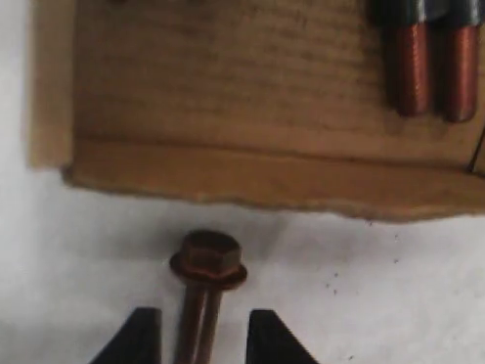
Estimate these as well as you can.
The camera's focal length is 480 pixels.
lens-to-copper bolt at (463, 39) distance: 133 mm
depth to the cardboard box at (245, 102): 125 mm
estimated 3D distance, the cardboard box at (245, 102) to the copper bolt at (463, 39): 63 mm
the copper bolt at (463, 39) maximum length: 26 mm
